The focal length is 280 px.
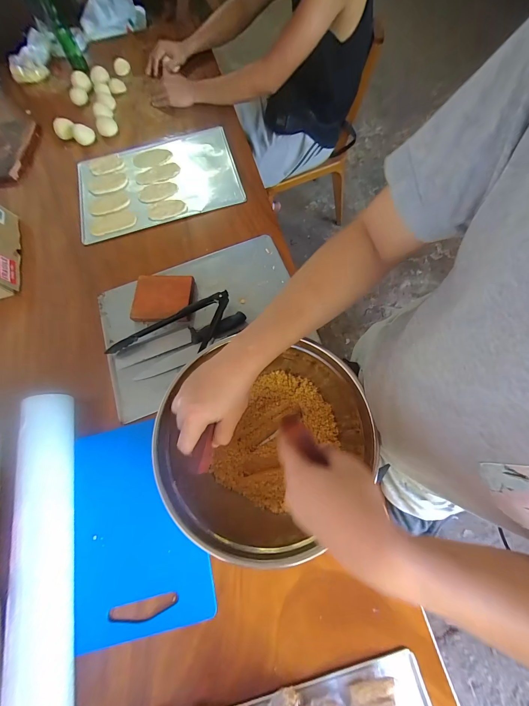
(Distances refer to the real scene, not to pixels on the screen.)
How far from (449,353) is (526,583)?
0.587 ft

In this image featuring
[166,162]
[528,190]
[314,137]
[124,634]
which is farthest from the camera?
[314,137]

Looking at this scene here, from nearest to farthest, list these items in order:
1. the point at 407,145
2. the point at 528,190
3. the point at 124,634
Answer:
1. the point at 528,190
2. the point at 407,145
3. the point at 124,634

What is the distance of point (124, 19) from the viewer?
1.738m

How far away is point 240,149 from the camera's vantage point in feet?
2.738

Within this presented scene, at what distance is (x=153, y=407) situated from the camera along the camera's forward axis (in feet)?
1.897

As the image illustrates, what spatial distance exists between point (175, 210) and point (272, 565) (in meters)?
0.818

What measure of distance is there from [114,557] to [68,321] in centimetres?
57.0

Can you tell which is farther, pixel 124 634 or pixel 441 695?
pixel 124 634

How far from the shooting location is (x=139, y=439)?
57.5 cm

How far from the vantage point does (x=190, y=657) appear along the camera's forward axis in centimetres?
43.7

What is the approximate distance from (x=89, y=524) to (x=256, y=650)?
0.348 metres

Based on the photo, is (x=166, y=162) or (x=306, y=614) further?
(x=166, y=162)

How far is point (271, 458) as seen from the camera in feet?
1.676

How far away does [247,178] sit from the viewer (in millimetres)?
779

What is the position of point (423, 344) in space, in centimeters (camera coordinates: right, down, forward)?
(17.0, -0.9, 29.8)

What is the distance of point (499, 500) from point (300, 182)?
139.8 centimetres

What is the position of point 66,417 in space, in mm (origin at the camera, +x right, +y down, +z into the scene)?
(-384, 124, 542)

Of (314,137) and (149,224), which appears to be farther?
(314,137)

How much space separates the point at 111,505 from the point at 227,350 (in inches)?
16.88

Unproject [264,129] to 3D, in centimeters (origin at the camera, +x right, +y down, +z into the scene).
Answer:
(0.1, -90.1, 112.8)

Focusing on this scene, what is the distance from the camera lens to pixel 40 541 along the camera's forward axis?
47.2 centimetres

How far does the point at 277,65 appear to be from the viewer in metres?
0.832
